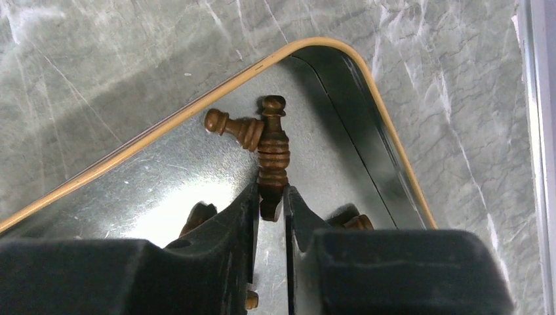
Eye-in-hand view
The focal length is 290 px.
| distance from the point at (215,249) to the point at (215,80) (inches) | 4 |
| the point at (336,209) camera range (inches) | 7 |
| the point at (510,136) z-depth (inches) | 8 |
